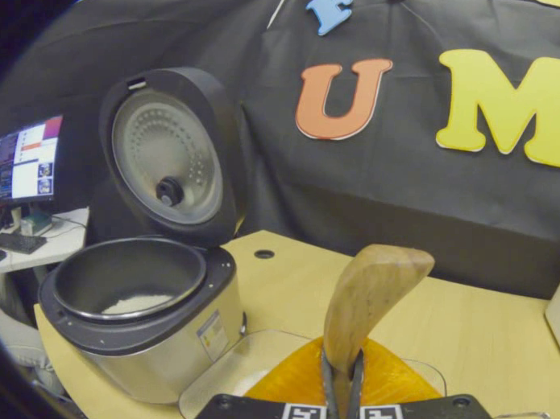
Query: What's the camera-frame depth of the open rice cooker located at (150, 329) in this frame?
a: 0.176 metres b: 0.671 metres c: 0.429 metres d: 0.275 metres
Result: a
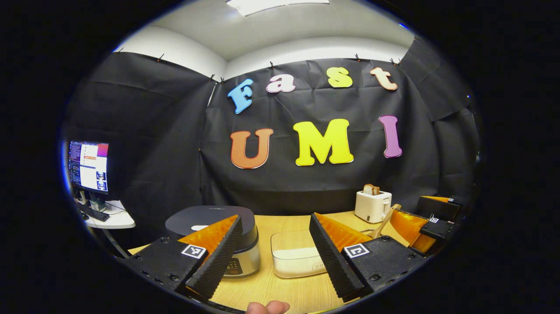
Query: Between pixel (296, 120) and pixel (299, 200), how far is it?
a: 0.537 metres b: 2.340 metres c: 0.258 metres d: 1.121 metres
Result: a
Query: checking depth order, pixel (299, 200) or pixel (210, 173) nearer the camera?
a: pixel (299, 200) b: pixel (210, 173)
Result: a
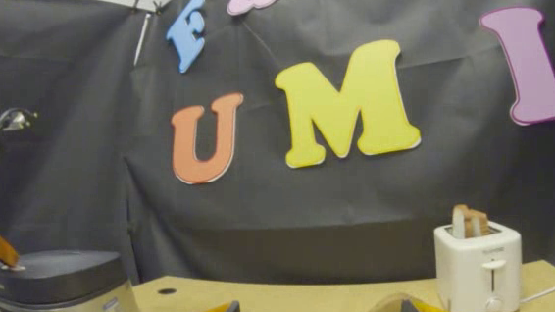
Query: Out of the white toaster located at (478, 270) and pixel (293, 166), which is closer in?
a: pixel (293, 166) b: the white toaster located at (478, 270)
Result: b
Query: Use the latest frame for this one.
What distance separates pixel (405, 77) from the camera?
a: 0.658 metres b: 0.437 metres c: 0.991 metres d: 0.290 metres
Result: a
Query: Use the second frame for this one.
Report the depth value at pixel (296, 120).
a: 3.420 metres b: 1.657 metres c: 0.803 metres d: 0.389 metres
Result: c
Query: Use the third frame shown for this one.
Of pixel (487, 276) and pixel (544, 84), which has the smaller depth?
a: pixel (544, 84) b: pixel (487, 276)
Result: b
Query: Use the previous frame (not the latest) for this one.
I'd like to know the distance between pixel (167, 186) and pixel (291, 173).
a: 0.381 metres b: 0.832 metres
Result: b
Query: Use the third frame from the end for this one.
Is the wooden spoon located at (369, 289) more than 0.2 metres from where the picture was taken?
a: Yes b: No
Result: b
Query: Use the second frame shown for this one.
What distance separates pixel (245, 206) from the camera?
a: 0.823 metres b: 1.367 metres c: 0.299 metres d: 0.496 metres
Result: a
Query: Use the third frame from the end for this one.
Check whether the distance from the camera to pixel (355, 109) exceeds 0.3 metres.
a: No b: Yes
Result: b
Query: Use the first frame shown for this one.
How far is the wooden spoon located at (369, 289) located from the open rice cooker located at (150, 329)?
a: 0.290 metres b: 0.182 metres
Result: b
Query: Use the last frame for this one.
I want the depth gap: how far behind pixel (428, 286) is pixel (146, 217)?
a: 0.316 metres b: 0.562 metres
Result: b
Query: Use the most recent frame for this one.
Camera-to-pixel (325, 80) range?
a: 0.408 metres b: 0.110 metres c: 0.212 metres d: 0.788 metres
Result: d
